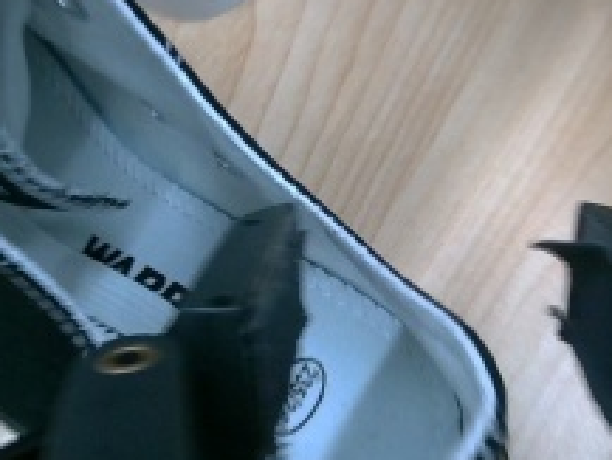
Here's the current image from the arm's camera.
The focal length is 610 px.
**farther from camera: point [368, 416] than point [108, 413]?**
yes

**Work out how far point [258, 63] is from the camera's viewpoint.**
18.9 centimetres

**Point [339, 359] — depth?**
15.5 centimetres

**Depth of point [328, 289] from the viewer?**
16.0 centimetres

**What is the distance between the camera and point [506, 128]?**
17.2 centimetres

